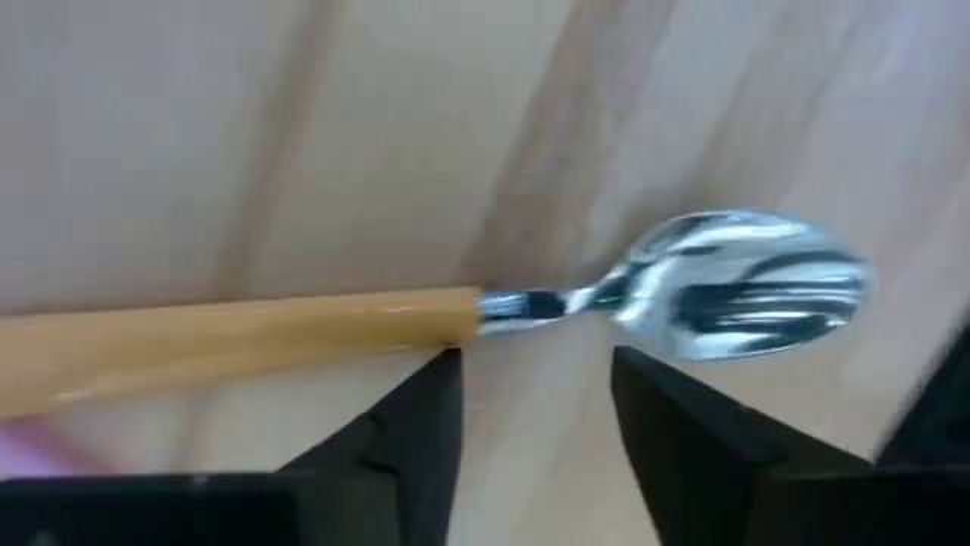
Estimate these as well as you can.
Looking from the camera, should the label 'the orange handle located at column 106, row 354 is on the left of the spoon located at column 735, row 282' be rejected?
No.
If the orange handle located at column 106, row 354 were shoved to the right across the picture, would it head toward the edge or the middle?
The middle.
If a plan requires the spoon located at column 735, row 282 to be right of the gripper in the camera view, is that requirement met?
Yes.
